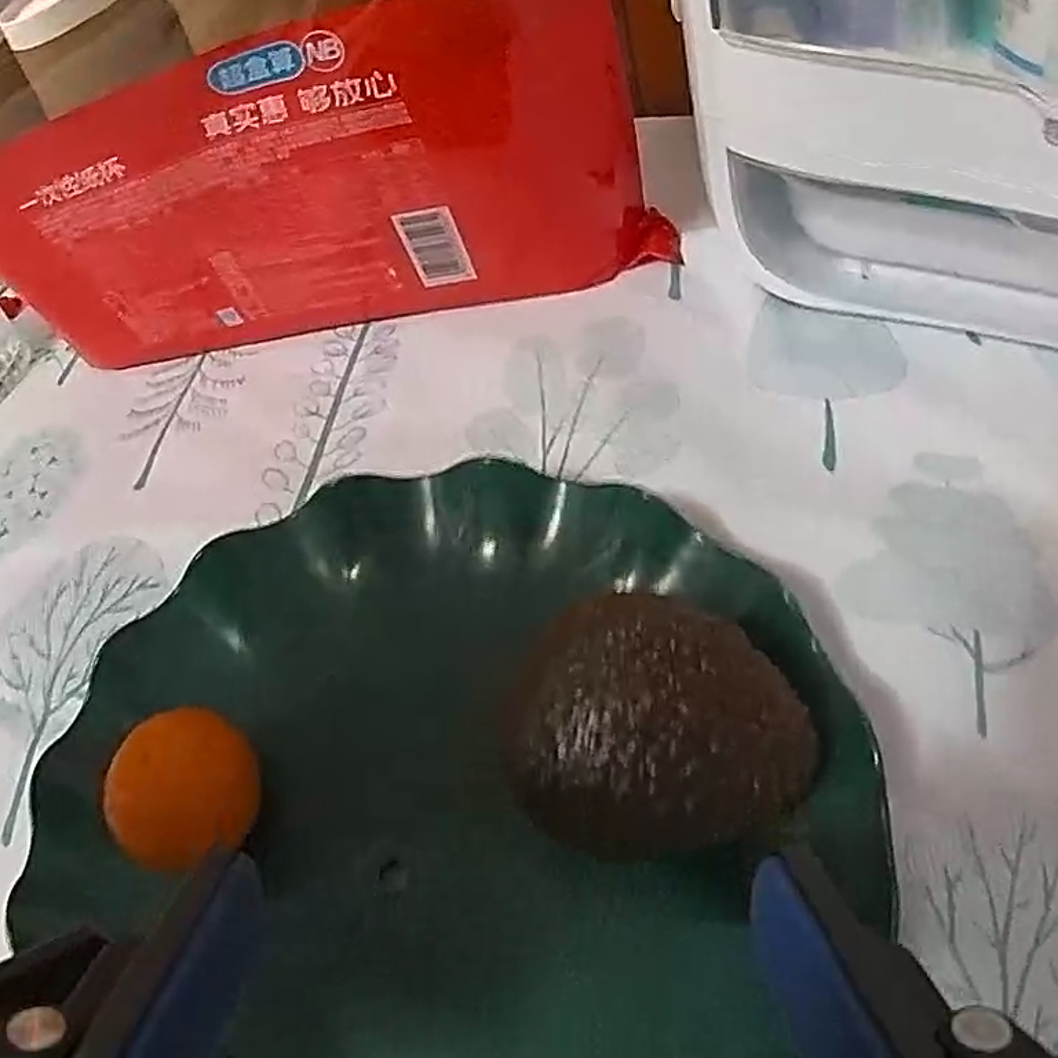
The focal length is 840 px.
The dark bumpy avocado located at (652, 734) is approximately 6.5 centimeters in width.
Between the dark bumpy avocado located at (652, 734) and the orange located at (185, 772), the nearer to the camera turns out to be the dark bumpy avocado.
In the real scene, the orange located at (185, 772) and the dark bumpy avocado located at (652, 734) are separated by 12.1 centimeters, point to point.
